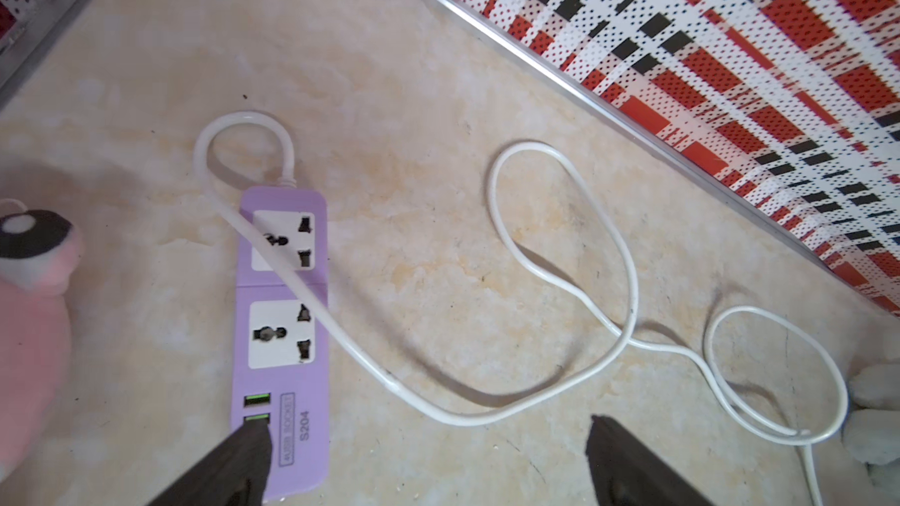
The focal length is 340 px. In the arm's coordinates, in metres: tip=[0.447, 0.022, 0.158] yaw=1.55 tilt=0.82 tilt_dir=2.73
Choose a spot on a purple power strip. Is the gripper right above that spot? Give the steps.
Purple power strip: at (281, 368)
Where the gripper would land: (345, 383)
Error right in the picture ≈ -0.041 m
Error up in the picture ≈ 0.011 m
Picture right, in the arm's axes = (cos(yaw), sin(yaw)) = (cos(1.55), sin(1.55)) = (0.021, 1.000)
Picture up, in the arm's axes = (-sin(yaw), cos(yaw)) = (-1.000, 0.021)
Move = error right * picture right + error up * picture up = -0.041 * (0.021, 1.000) + 0.011 * (-1.000, 0.021) = (-0.012, -0.041) m
New position = tip + move = (0.447, 0.022) + (-0.012, -0.041) = (0.435, -0.019) m
Length of the move = sqrt((-0.012)^2 + (-0.041)^2) = 0.043 m
Lined up (within 0.02 m)? 0.043 >= 0.02, so no
